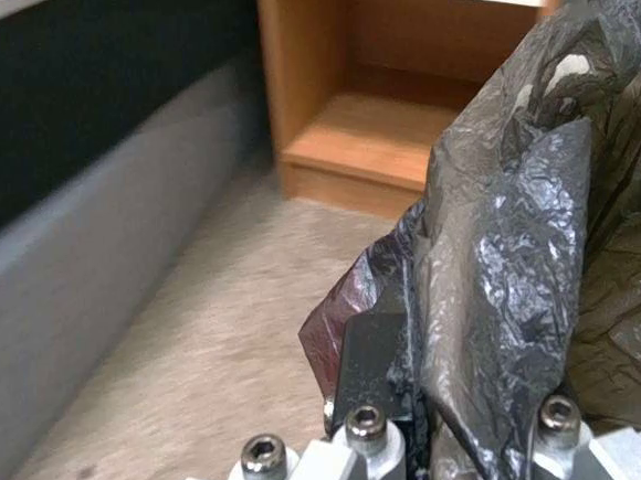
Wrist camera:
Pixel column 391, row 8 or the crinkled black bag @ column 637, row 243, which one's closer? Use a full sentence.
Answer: Depth-wise, of the crinkled black bag @ column 637, row 243 and pixel column 391, row 8, the nearer is the crinkled black bag @ column 637, row 243.
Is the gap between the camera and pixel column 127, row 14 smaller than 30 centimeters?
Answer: no
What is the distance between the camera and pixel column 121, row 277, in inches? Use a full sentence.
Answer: The camera sees pixel column 121, row 277 at a depth of 28.6 inches.
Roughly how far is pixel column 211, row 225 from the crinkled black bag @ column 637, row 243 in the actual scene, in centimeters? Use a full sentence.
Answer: Measured point to point, pixel column 211, row 225 and the crinkled black bag @ column 637, row 243 are 74.7 centimeters apart.
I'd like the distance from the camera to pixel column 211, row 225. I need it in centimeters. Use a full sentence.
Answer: Pixel column 211, row 225 is at a depth of 87.3 centimeters.
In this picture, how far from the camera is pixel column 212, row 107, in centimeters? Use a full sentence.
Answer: The camera sees pixel column 212, row 107 at a depth of 88.8 centimeters.
